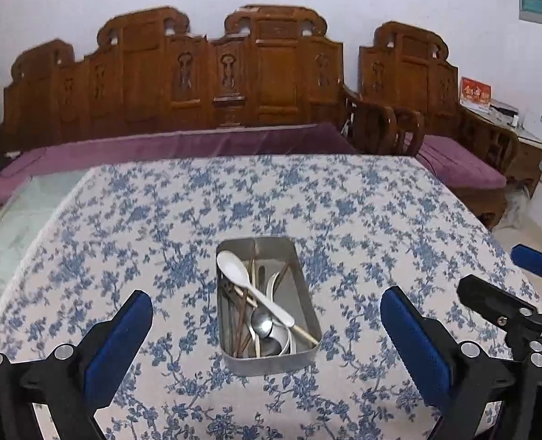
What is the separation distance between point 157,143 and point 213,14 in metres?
0.737

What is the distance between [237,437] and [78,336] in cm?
27.5

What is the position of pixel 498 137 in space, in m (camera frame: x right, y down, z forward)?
(1.216, -0.425, 1.104)

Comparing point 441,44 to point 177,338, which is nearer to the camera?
point 177,338

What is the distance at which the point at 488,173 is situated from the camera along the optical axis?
41.39 inches

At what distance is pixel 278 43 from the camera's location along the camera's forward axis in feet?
4.061

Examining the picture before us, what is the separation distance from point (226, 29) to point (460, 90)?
1459 millimetres

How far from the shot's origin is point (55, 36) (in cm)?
101.7

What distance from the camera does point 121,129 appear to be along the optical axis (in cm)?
130.3

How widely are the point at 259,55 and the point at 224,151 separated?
1.891ft

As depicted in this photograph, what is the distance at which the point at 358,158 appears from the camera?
33.33 inches

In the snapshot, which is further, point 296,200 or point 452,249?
point 296,200

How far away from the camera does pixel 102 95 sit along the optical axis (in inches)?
48.06

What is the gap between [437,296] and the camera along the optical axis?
0.418 meters

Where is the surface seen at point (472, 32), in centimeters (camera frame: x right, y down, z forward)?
(132.3, -120.4, 118.8)

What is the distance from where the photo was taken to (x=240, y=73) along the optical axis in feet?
4.201

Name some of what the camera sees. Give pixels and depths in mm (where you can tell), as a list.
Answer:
- white spoon (234, 269): 408 mm
- metal spoon (261, 322): 365 mm
- carved wooden sofa (222, 83): 1289 mm
- wooden side table (527, 160)
- grey metal tray (305, 290): 397 mm
- blue-flowered tablecloth (360, 212): 612 mm

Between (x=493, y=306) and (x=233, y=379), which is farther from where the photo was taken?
(x=233, y=379)
